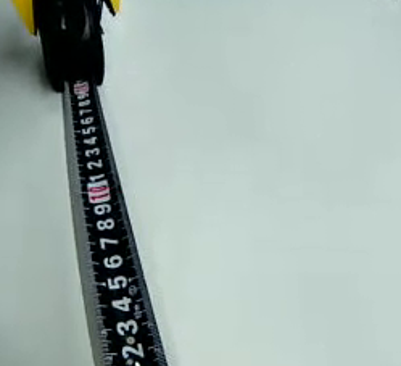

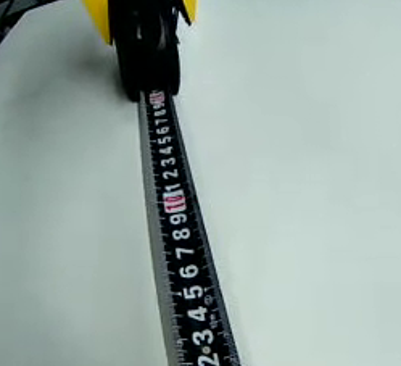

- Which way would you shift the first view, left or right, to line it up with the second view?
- Right
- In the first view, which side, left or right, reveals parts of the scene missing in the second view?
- Right
